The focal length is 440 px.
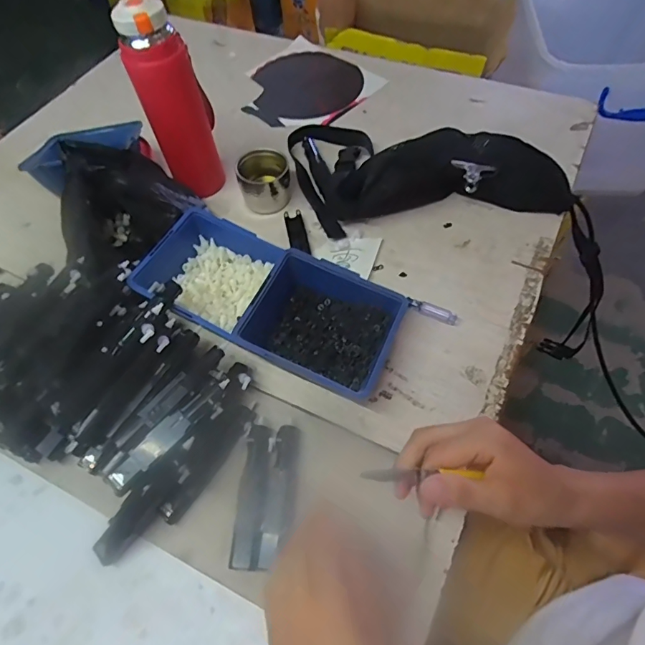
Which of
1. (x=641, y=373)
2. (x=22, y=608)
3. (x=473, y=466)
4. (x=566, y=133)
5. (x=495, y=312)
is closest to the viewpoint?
(x=473, y=466)

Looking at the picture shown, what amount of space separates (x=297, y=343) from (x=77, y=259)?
0.816ft

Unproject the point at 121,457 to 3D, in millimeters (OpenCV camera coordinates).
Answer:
(-170, 114, 376)

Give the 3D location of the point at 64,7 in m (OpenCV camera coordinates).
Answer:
(-1.121, -1.367, 1.924)

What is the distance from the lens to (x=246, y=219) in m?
0.572

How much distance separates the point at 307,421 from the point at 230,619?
0.172 metres

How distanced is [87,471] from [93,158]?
0.309m

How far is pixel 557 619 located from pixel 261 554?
25.5cm

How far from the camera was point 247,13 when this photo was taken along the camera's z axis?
164.6cm

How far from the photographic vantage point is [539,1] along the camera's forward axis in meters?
1.019

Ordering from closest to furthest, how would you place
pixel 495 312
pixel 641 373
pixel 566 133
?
pixel 495 312 → pixel 566 133 → pixel 641 373

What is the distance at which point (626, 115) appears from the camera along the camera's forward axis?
725 millimetres

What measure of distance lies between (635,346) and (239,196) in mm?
1131

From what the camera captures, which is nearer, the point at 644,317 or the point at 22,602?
the point at 22,602

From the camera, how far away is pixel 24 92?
5.769ft

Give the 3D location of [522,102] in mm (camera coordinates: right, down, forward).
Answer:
(293, -321, 647)

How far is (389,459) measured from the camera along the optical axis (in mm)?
413

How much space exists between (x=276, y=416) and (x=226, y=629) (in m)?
0.177

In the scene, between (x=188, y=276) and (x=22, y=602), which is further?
(x=188, y=276)

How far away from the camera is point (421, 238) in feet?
1.744

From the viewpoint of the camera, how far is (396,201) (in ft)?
1.796

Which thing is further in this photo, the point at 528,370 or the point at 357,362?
the point at 528,370

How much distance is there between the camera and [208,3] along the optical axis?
148.5 centimetres
